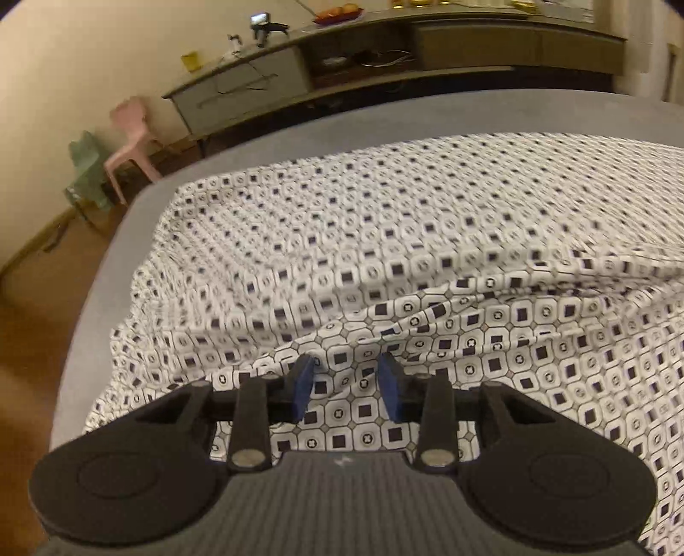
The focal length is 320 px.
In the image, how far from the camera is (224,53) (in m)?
1.255

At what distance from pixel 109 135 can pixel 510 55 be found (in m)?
2.368

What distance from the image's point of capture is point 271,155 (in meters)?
0.368

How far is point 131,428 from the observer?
0.203 feet

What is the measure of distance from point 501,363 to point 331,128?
1.141ft

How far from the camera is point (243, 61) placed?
106.0cm

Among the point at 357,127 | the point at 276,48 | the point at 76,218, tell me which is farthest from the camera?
the point at 76,218

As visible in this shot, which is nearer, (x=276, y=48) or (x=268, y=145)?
(x=268, y=145)

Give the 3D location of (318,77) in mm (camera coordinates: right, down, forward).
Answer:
(-121, -1000, 1227)

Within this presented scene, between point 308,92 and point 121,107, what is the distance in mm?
1214

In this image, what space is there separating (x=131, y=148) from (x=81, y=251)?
720mm

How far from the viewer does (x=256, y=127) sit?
1438 mm

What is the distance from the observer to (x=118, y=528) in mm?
39

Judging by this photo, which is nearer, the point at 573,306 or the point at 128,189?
the point at 573,306

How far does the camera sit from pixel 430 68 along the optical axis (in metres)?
1.139

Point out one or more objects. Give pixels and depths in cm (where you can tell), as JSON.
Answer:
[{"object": "pink chair", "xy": [130, 137], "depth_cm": 146.4}, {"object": "trousers", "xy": [384, 240]}, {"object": "green chair", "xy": [87, 171], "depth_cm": 141.2}]

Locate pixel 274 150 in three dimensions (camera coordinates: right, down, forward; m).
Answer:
(-0.090, -0.185, 0.375)

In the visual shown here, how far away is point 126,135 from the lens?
152.8cm
